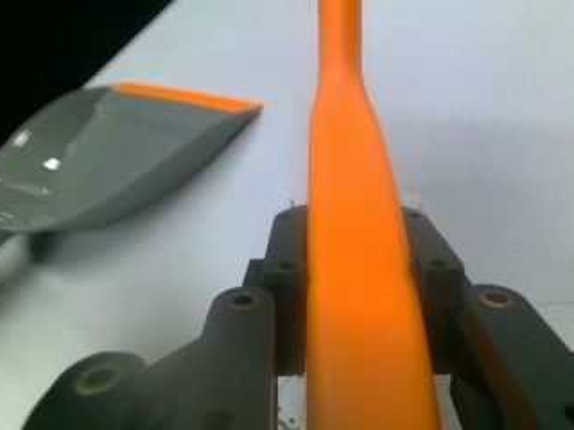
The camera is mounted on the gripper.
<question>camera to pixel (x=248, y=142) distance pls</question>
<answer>About 24.0 centimetres.</answer>
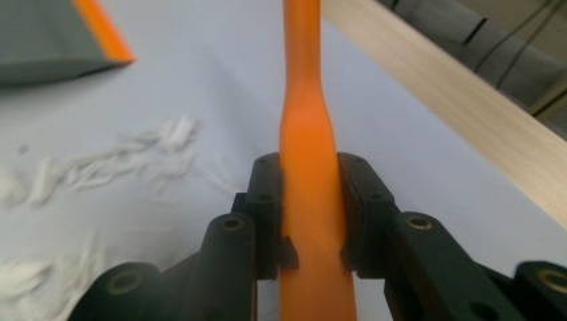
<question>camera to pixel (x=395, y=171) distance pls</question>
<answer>About 18.5 centimetres.</answer>
